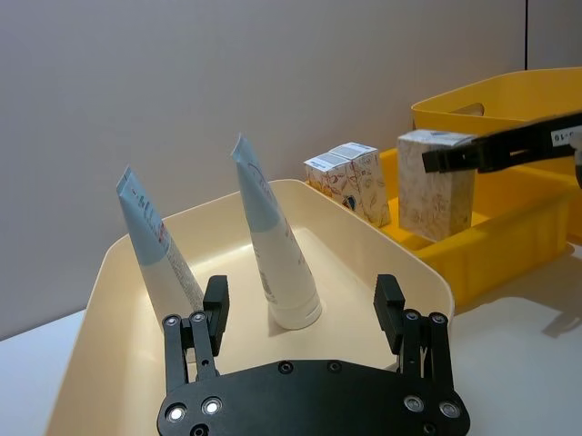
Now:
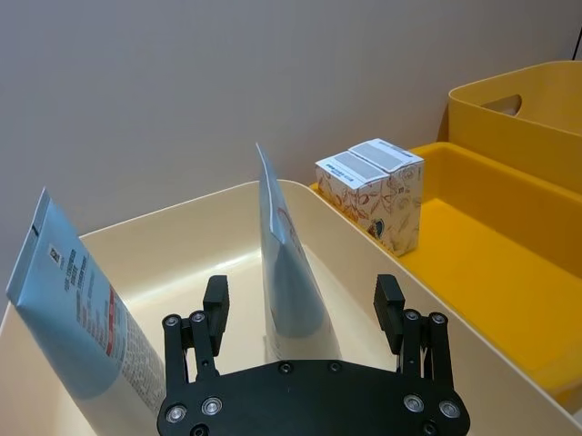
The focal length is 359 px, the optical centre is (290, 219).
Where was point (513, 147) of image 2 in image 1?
hidden
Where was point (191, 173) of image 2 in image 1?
[219, 178]
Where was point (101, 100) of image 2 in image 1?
[160, 131]
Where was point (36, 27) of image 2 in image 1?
[125, 92]
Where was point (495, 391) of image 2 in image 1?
[396, 271]
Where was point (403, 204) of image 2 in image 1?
[368, 184]
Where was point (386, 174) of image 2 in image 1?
[349, 161]
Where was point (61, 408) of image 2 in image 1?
[134, 325]
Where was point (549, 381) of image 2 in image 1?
[422, 254]
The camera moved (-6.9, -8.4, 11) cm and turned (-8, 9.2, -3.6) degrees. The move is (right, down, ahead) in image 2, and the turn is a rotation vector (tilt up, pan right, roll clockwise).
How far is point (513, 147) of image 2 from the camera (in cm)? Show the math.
In image 1: hidden, so can't triangulate
Estimated depth ≈ 32.7 cm
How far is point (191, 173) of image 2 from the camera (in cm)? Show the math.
In image 1: (219, 178)
Lens distortion: small
Without the rotation = (219, 178) rotated by (8, -9.2, 3.6) degrees = (158, 116)
Parallax in y = 116 − 173 = -57 px
Pixels from centre = 116 − 219 = -103 px
Depth = (focal length × move down − pixels from centre × move ahead) ÷ parallax = (359 × (-8.4) − (-103) × 11) ÷ (-57) = (-3015.6 − (-1133)) ÷ (-57) = -1882.6 ÷ (-57) = 33.0 cm
